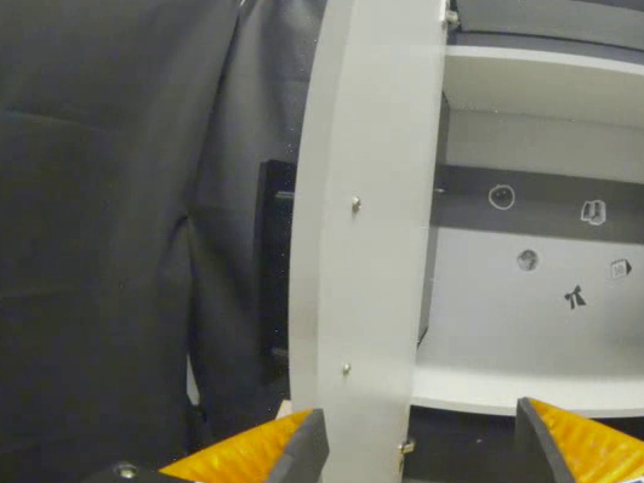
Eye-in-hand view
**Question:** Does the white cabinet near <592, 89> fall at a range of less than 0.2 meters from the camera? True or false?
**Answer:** false

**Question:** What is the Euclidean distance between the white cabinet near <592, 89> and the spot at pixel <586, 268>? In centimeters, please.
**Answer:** approximately 35.5 centimeters

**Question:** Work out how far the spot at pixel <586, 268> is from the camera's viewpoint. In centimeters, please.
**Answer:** approximately 55.7 centimeters

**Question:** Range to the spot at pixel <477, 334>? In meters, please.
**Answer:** approximately 0.643 meters

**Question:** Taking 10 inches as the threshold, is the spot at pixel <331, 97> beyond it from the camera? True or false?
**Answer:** false

